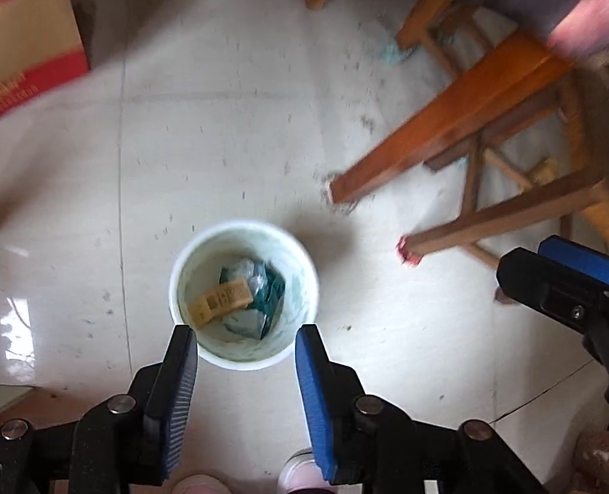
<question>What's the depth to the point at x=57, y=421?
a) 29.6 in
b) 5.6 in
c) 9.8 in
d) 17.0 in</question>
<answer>d</answer>
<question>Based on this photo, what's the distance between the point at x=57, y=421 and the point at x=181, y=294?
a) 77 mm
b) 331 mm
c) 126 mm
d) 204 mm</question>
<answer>b</answer>
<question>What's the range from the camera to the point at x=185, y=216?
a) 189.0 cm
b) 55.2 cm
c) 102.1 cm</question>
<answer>b</answer>
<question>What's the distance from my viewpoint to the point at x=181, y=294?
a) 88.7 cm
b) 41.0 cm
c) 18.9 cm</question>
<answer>b</answer>
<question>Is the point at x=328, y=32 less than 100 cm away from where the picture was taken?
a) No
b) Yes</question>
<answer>b</answer>
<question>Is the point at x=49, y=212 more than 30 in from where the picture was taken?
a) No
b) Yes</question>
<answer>a</answer>
